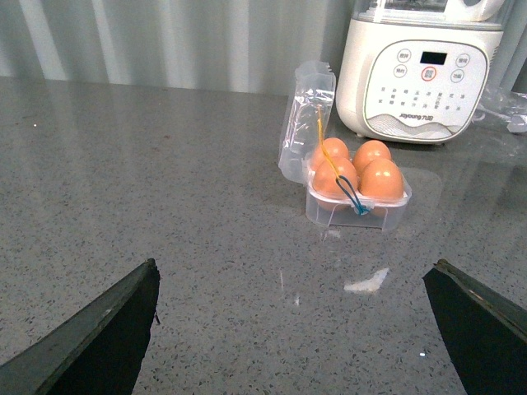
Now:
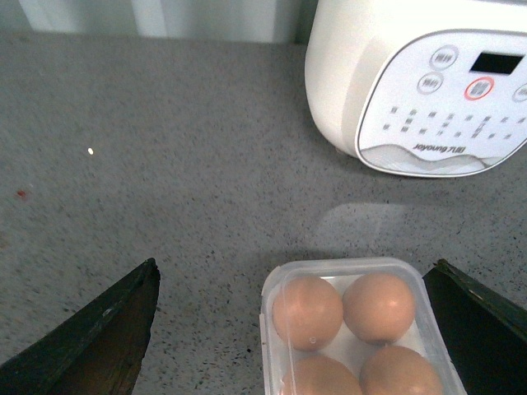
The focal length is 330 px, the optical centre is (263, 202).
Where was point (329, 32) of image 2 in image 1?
[347, 60]
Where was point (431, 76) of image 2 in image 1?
[399, 67]
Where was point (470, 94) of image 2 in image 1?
[424, 77]
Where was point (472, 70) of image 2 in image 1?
[421, 62]
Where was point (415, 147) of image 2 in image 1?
[400, 116]
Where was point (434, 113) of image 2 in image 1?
[407, 91]
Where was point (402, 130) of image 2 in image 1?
[390, 103]
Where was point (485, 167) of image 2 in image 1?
[452, 134]
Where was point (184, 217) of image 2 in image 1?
[258, 151]
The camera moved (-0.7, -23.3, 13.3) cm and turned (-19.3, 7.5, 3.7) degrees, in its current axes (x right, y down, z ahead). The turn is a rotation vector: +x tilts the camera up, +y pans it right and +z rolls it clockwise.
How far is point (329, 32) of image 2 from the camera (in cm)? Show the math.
Same point in image 1: (347, 60)
Lens distortion: small
Corrected for the turn = (347, 60) rotated by (19.3, -7.5, -3.7) degrees = (301, -100)
Parallax in y = -100 − 32 = -132 px
Pixels from centre = -100 − 202 = -302 px
Depth = (focal length × move down − pixels from centre × move ahead) / parallax = (330 × (-23.3) − (-302) × 13.3) / (-132) = (-7689 − (-4016.6)) / (-132) = -3672.4 / (-132) = 27.8 cm
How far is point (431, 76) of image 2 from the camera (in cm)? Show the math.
Same point in image 1: (399, 67)
Lens distortion: small
Corrected for the turn = (399, 67) rotated by (19.3, -7.5, -3.7) degrees = (361, -88)
Parallax in y = -88 − 76 = -164 px
Pixels from centre = -88 − 202 = -290 px
Depth = (focal length × move down − pixels from centre × move ahead) / parallax = (330 × (-23.3) − (-290) × 13.3) / (-164) = (-7689 − (-3857)) / (-164) = -3832 / (-164) = 23.4 cm
